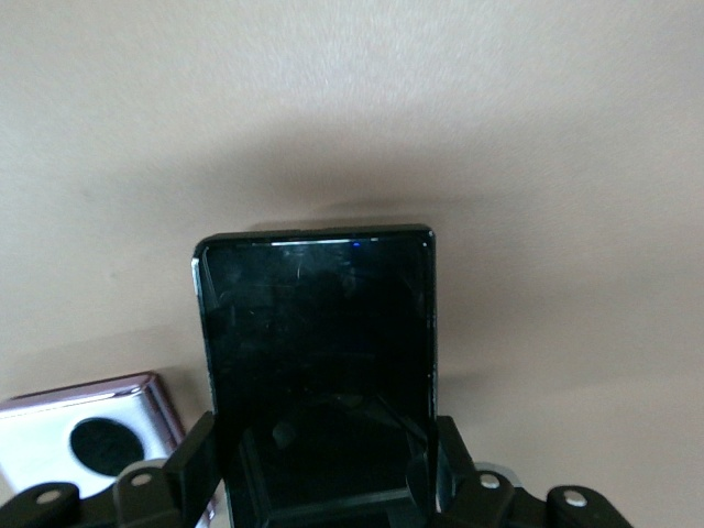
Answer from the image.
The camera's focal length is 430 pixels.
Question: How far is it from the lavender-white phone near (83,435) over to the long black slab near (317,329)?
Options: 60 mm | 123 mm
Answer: 123 mm

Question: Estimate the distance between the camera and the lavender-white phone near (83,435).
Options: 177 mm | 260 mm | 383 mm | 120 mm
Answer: 177 mm

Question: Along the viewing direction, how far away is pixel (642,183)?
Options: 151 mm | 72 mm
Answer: 151 mm

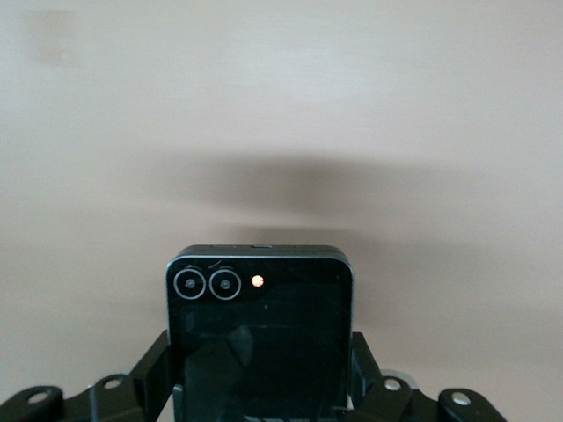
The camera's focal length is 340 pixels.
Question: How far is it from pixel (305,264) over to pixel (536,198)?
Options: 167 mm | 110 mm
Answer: 167 mm

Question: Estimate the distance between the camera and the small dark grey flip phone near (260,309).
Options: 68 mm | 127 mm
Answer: 127 mm

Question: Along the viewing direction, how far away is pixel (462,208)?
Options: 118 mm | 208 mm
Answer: 208 mm

